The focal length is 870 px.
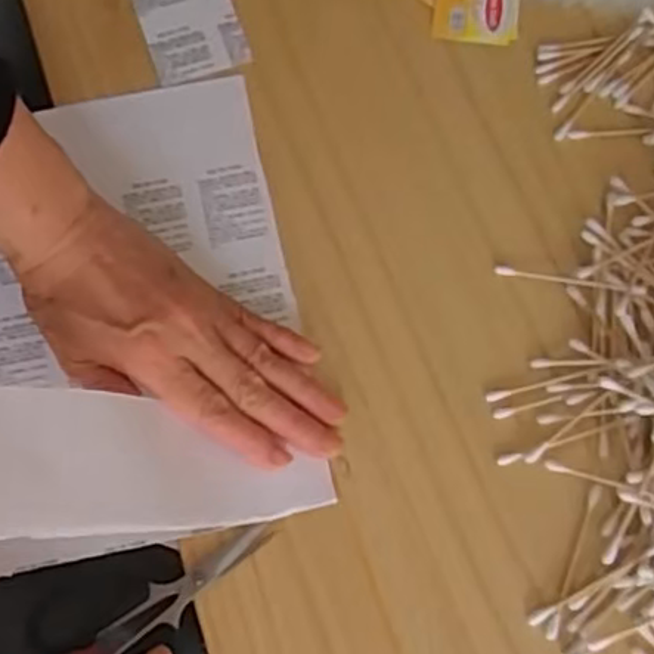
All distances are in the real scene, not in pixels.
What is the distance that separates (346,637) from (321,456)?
3.11 inches

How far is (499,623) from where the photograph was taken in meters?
0.394

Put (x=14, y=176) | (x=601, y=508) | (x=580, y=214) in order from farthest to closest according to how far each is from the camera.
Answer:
(x=580, y=214), (x=601, y=508), (x=14, y=176)

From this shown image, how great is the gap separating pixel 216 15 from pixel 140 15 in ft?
0.138

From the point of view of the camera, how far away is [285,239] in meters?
0.458

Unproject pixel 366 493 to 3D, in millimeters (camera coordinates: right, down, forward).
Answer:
(18, 77, 409)

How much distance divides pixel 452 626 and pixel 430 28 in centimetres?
31.1

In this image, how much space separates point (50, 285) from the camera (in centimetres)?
38.6

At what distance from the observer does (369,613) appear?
39.4 centimetres

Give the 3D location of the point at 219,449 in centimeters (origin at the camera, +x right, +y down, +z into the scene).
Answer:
(-4.8, 5.4, 39.1)

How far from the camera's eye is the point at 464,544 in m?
0.404

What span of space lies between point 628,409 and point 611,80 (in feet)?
0.598

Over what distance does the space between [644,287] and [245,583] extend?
9.33 inches

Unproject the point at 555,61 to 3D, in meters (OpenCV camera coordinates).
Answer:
(0.123, -0.144, 0.475)

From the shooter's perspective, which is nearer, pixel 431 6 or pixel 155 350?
pixel 155 350

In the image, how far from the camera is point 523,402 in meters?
0.422

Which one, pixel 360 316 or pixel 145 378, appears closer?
pixel 145 378

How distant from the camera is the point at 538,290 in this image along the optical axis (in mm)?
440

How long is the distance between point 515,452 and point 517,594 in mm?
63

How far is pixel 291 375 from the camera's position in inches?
16.23

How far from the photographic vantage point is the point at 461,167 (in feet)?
1.522

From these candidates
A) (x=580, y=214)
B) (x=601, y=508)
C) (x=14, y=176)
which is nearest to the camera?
(x=14, y=176)

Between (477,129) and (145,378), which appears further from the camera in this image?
(477,129)
